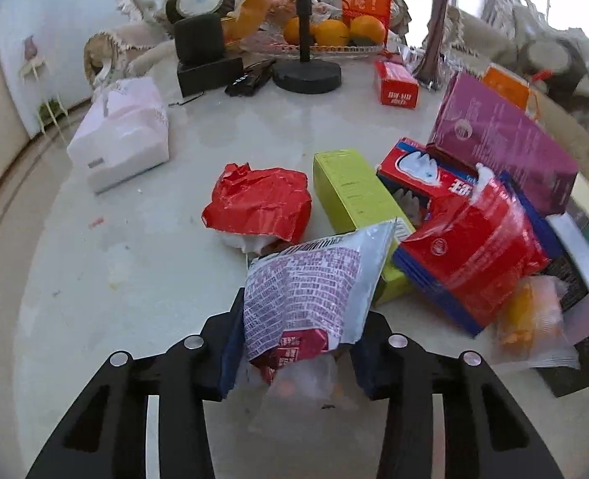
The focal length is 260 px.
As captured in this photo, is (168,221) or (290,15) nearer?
(168,221)

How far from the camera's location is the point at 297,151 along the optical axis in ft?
0.69

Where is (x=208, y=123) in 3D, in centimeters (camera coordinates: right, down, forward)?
(-9.6, -12.7, 25.3)

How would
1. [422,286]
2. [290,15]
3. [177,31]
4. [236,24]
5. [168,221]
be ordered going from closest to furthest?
[422,286], [168,221], [177,31], [236,24], [290,15]

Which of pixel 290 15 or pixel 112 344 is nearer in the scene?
pixel 112 344

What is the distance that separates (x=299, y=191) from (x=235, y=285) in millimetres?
62

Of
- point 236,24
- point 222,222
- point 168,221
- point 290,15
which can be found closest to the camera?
point 222,222

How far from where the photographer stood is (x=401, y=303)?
12.7 centimetres

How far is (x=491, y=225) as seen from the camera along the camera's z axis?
0.276ft

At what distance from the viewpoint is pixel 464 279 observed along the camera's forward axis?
0.309 feet

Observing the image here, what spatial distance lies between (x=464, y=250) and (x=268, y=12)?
689 millimetres

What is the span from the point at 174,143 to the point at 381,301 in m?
0.24

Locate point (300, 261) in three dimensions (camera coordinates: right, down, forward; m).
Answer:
(0.002, 0.008, 0.091)

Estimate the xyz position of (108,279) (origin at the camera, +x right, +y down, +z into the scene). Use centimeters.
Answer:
(-12.5, 2.8, 13.8)

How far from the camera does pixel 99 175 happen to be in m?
0.18

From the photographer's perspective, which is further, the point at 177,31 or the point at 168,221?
the point at 177,31

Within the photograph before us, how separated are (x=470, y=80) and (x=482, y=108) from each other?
0.065 feet

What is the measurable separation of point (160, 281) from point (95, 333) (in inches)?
2.30

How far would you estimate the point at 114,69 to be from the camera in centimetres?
82.0

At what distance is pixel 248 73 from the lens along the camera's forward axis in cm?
32.2

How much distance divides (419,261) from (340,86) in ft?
1.00

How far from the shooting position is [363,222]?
122mm

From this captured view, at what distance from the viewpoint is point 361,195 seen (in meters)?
0.13
